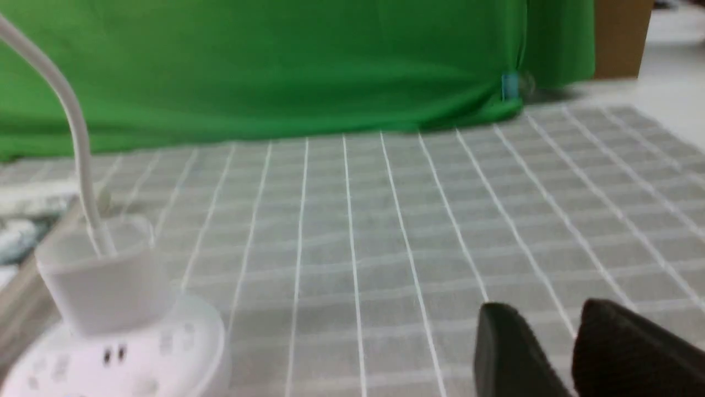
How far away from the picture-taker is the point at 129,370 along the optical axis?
0.298m

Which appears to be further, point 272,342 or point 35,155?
point 35,155

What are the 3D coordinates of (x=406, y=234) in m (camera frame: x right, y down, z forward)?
(0.049, 0.026, 0.451)

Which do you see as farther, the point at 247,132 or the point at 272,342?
the point at 247,132

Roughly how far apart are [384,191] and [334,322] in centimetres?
18.9

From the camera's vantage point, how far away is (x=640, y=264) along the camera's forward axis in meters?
0.402

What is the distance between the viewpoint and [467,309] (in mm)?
368

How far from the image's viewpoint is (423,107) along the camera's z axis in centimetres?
65.1

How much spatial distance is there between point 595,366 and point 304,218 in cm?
38.1

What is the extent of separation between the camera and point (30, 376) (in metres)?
0.300

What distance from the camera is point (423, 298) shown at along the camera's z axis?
38.0 centimetres

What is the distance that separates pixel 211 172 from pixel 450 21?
33.4 centimetres

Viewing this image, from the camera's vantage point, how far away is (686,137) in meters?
0.586

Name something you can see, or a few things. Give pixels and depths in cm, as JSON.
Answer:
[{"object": "lamp", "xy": [110, 286], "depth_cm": 32.2}]

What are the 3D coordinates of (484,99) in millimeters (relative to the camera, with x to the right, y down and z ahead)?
(173, -139, 650)

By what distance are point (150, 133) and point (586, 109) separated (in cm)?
57.5

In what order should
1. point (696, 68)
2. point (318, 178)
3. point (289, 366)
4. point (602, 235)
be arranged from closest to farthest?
point (289, 366) → point (602, 235) → point (318, 178) → point (696, 68)

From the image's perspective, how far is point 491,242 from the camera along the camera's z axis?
436 millimetres
